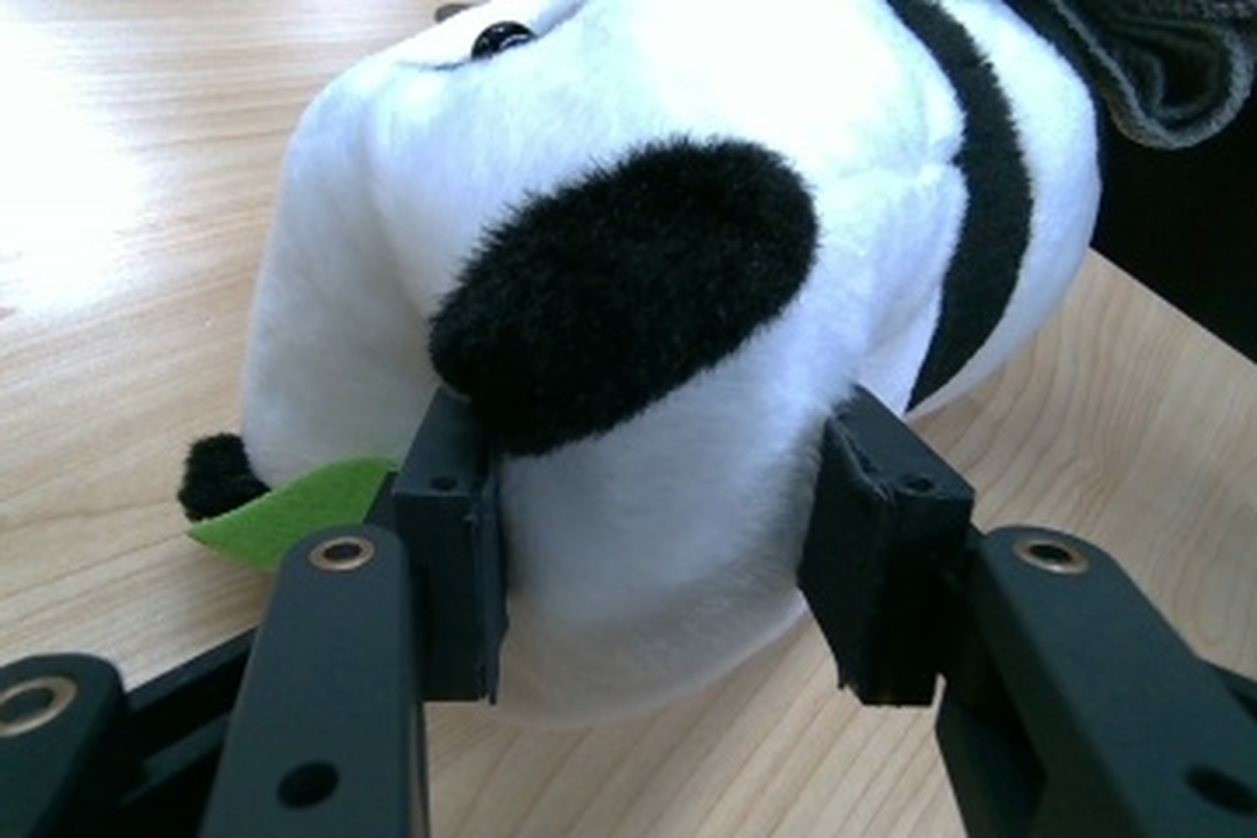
Vertical direction in the photo, the black ear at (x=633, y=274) to the green felt leaf: down.
Centring the green felt leaf horizontally in the photo means moving it to the right.
Pushing the green felt leaf to the plush panda moves it, in depth from the camera, closer
Which way the green felt leaf moves to reach the plush panda, left or right in the image: right.
